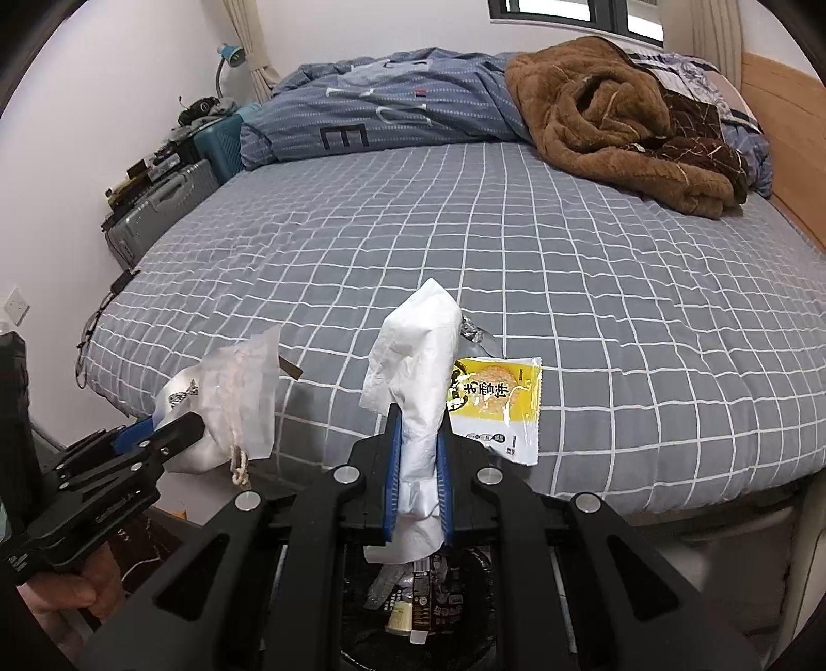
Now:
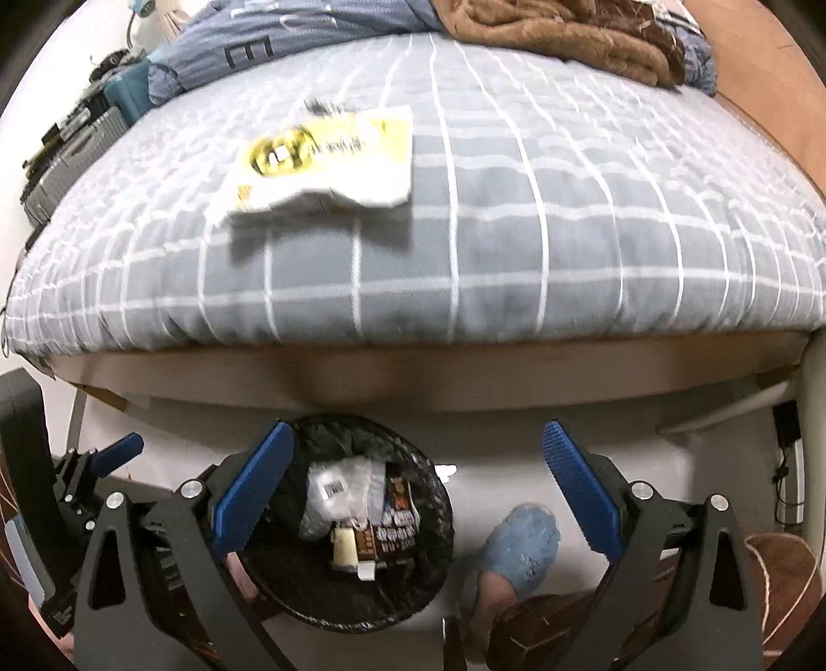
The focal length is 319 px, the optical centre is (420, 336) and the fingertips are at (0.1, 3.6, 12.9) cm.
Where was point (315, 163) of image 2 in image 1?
[471, 403]
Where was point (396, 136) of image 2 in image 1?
[530, 388]
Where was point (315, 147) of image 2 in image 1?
[469, 385]
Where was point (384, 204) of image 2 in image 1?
[523, 464]
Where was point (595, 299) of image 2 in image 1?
[631, 503]
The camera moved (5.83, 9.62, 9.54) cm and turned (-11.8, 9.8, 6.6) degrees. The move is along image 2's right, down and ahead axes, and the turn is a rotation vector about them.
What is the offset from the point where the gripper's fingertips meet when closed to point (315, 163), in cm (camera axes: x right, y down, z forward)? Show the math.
In image 1: (471, 403)
Lens distortion: too large to triangulate
Depth ≈ 14.9 cm
Right of the camera ≈ -5.7 cm
Down from the camera ≈ -9.5 cm
Offset = (right, down, depth) - fingertips = (-5.7, -9.5, 14.9) - (0.1, 3.6, 12.9) = (-5.8, -13.1, 2.0) cm
Would the fingertips close on that exact spot? no
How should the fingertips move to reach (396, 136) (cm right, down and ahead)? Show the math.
In image 1: (530, 388)
Lens distortion: too large to triangulate
Depth ≈ 15.6 cm
Right of the camera ≈ -1.4 cm
Down from the camera ≈ -11.5 cm
Offset = (right, down, depth) - fingertips = (-1.4, -11.5, 15.6) - (0.1, 3.6, 12.9) = (-1.5, -15.1, 2.7) cm
Would the fingertips close on that exact spot? no
